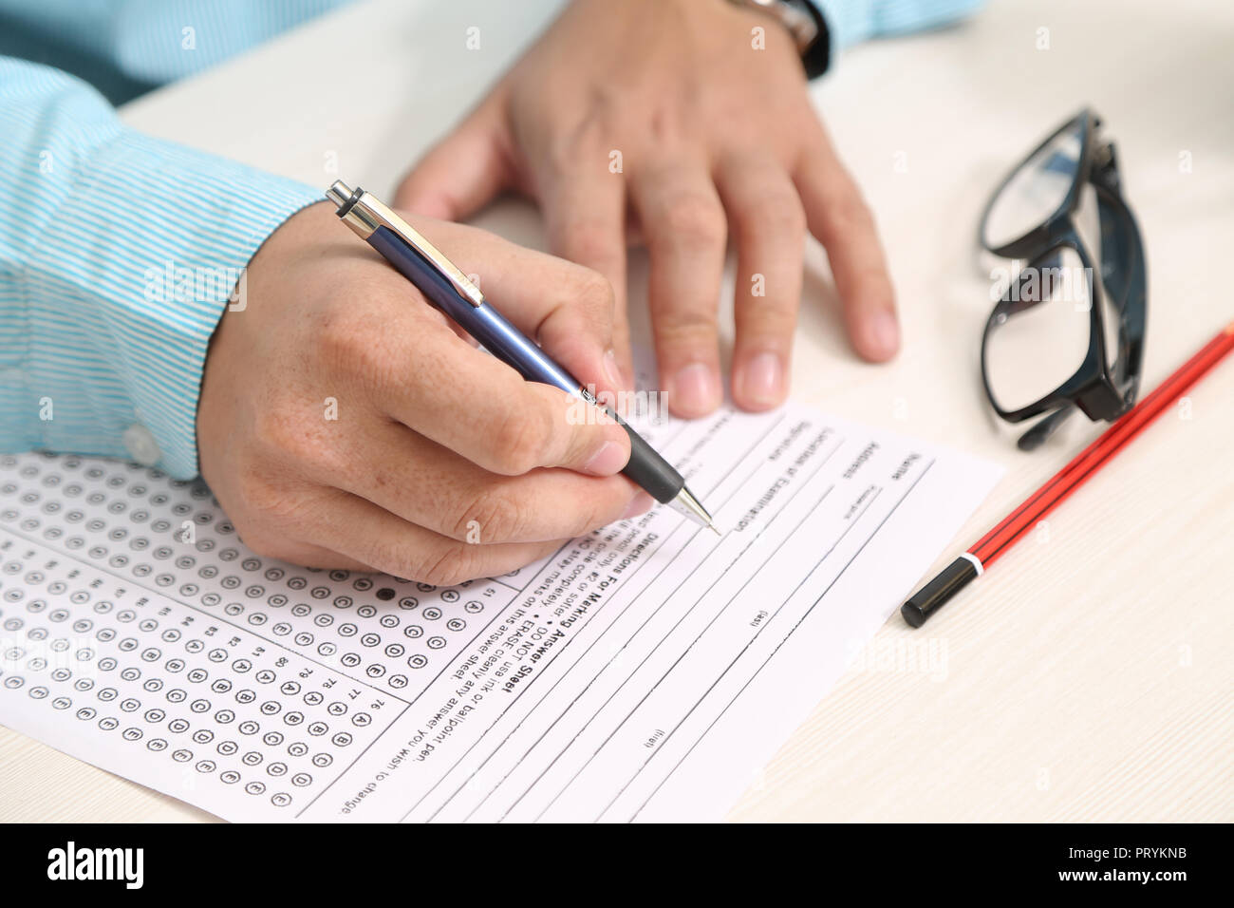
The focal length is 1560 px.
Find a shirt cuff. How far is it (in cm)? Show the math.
Pixel: (142, 292)
Endpoints: (83, 452), (194, 151)
Span in the image = sqrt((194 - 83)^2 + (452 - 151)^2) = 321 px
Real span ≈ 9.3 cm
Distance = focal length * real span / span in the image = 1560 * 9.3 / 321 = 45.2 cm
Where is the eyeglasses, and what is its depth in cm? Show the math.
Pixel: (1064, 288)
Endpoints: (1037, 446), (1074, 118)
Span in the image = sqrt((1074 - 1037)^2 + (446 - 118)^2) = 330 px
Real span ≈ 10.6 cm
Distance = focal length * real span / span in the image = 1560 * 10.6 / 330 = 50.1 cm
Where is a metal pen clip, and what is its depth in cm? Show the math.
Pixel: (383, 217)
Endpoints: (331, 187), (482, 295)
Span in the image = sqrt((482 - 331)^2 + (295 - 187)^2) = 186 px
Real span ≈ 4.7 cm
Distance = focal length * real span / span in the image = 1560 * 4.7 / 186 = 39.4 cm
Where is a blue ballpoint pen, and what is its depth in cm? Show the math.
Pixel: (496, 329)
Endpoints: (333, 184), (719, 533)
Span in the image = sqrt((719 - 333)^2 + (533 - 184)^2) = 520 px
Real span ≈ 13.3 cm
Distance = focal length * real span / span in the image = 1560 * 13.3 / 520 = 39.9 cm
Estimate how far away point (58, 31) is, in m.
0.621
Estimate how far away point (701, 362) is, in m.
0.479
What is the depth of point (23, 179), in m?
0.467
